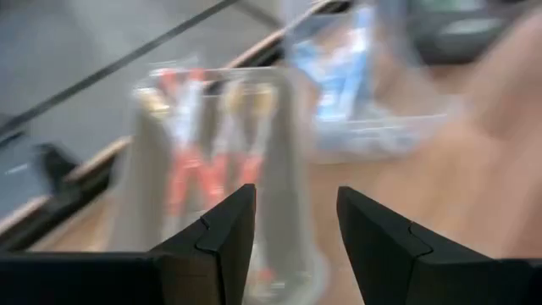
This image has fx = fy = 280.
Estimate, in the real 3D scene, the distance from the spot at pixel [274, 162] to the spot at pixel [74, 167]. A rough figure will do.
209 millimeters.
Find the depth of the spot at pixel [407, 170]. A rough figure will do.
287 millimeters.
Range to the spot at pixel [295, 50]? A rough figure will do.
354 millimeters.
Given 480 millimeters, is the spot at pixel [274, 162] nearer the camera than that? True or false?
True.
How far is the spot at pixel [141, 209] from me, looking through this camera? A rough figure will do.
203 millimeters.
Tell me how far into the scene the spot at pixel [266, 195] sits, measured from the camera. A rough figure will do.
226 millimeters.
